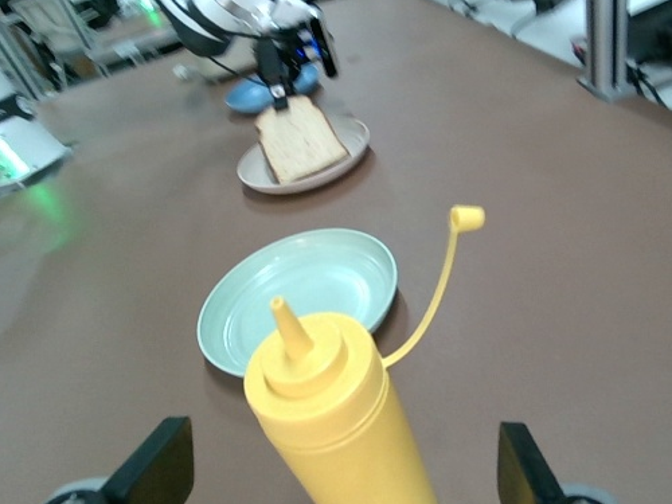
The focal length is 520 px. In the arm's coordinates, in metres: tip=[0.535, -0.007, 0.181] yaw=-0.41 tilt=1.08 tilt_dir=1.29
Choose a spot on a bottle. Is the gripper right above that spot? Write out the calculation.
Bottle: at (340, 444)
Going straight down, the gripper lands: below the picture
Offset right in the picture: about -0.021 m
Offset up in the picture: about 0.032 m
Picture right, in the arm's axes = (cos(yaw), sin(yaw)) = (cos(-0.41), sin(-0.41)) = (0.917, -0.399)
Picture up, in the arm's axes = (-sin(yaw), cos(yaw)) = (0.399, 0.917)
Move = offset right * picture right + offset up * picture up = -0.021 * (0.917, -0.399) + 0.032 * (0.399, 0.917) = (-0.006, 0.038) m
New position = tip + move = (0.535, -0.007) + (-0.006, 0.038) = (0.529, 0.031) m
Distance to move = sqrt((-0.006)^2 + 0.038^2) = 0.038 m
Lined up (within 0.02 m)? 0.038 >= 0.02, so no
